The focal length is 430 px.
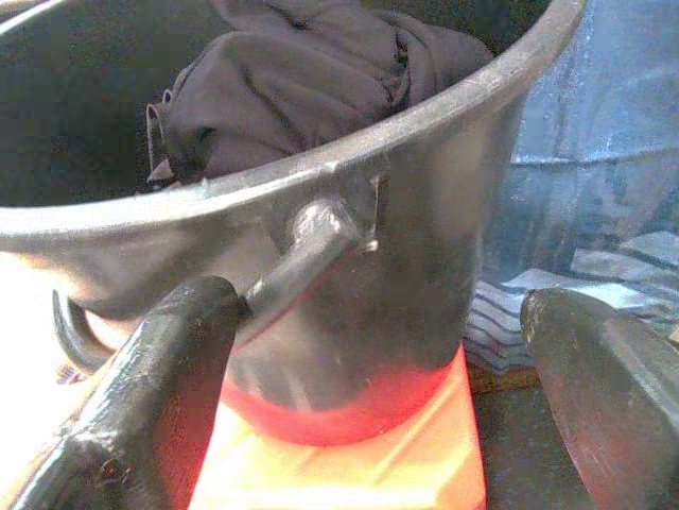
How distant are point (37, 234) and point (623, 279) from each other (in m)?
0.572

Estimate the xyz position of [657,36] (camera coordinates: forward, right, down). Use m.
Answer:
(0.312, 0.240, -0.168)

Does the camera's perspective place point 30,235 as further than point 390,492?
No

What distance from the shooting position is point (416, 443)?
1.100ft

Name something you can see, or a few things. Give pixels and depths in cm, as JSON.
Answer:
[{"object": "bucket handle", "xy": [309, 250], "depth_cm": 9.6}]

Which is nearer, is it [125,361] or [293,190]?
[125,361]

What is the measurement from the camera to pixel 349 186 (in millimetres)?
99

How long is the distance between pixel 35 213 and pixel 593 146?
16.08 inches

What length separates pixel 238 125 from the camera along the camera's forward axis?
235 mm

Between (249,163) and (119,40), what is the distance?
140mm

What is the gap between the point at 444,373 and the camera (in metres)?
0.335

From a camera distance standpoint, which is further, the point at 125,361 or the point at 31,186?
the point at 31,186

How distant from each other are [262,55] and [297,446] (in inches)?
11.34

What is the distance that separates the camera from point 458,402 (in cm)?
35.3

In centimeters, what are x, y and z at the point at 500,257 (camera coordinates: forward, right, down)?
(47.6, 18.2, -0.1)

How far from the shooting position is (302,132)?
0.793ft

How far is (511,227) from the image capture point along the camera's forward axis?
44.2 cm

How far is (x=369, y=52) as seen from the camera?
23.7cm
